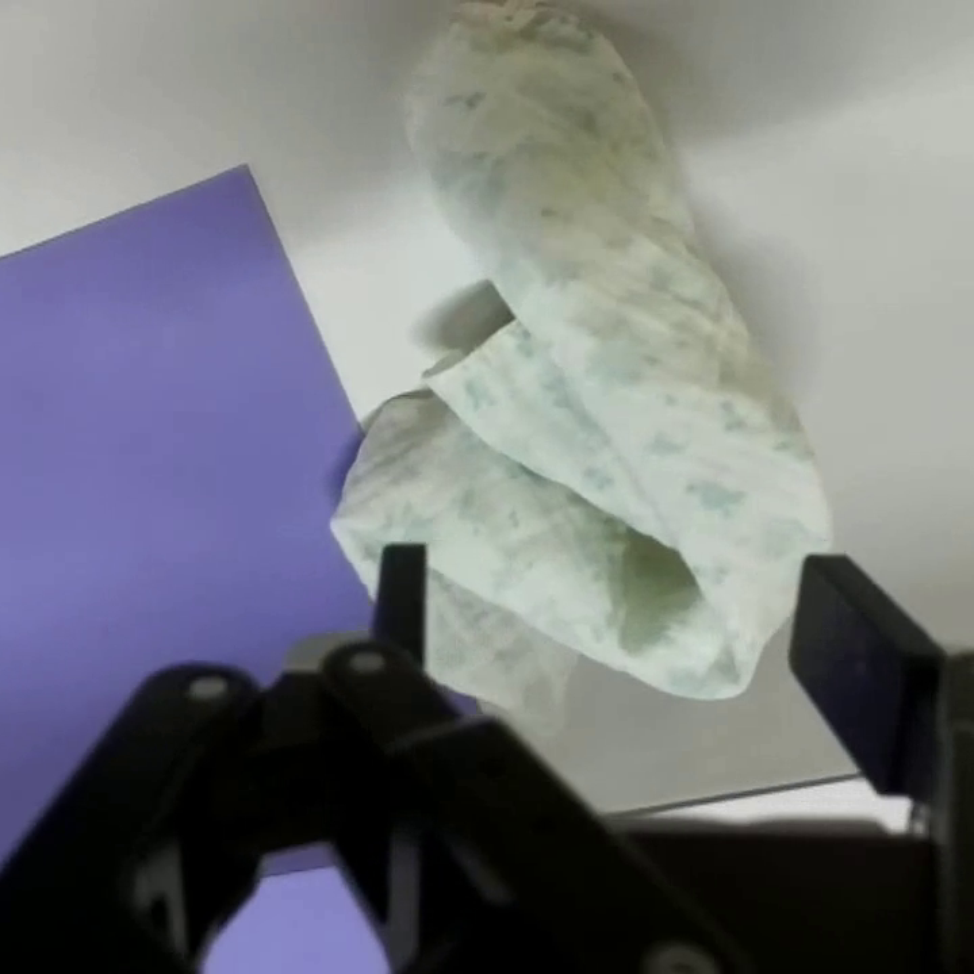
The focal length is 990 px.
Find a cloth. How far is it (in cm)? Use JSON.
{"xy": [591, 468], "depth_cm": 29.9}
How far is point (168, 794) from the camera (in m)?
0.10
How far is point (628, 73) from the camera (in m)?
0.29
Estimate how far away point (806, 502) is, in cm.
27.5
